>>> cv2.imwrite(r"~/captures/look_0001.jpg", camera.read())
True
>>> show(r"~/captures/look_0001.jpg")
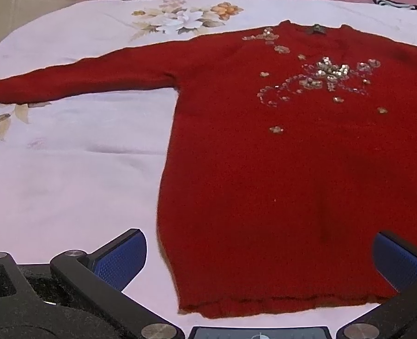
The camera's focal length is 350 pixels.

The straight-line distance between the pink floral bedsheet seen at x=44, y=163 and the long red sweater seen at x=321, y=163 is thirty-seven centimetres.
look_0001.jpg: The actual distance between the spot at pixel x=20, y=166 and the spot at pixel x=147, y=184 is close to twenty-one centimetres.
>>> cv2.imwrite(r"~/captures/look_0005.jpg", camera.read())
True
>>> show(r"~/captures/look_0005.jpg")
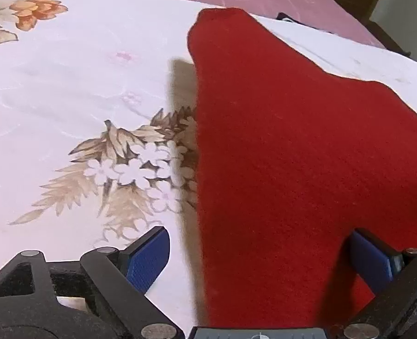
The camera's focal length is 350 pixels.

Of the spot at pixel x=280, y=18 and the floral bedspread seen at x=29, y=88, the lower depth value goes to the floral bedspread seen at x=29, y=88.
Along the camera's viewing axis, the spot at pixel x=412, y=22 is two hundred fifty-eight centimetres out.
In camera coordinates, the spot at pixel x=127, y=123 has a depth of twenty-four centimetres.
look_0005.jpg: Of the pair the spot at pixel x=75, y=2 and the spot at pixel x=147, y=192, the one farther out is the spot at pixel x=75, y=2.
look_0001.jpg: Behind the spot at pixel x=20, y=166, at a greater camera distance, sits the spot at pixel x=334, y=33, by fifteen centimetres.
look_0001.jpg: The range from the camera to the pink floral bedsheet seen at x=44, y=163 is forty-five centimetres.
